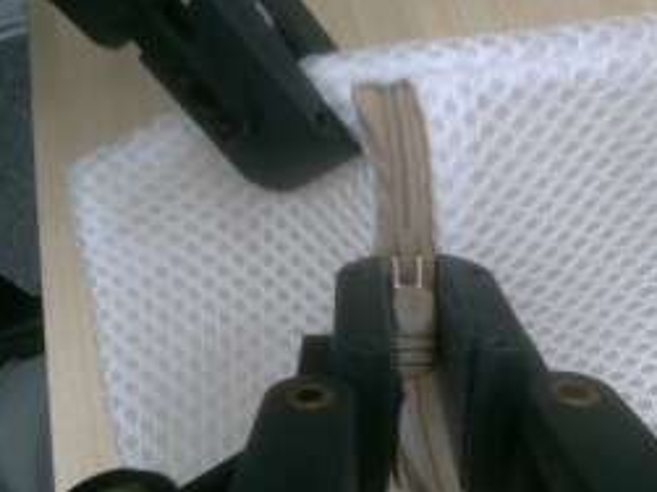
**From where this photo was taken, how far away is the zipper slider @ (407, 270)? Report lengths in millimeters.**
100

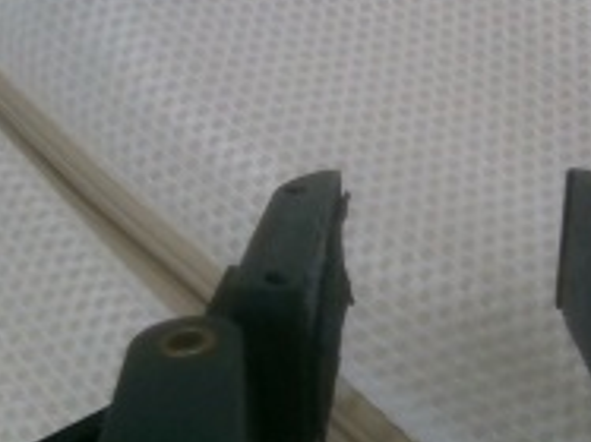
**From where this photo was taken, how far away is the zipper @ (64, 159)? Report lengths in millimeters.**
196

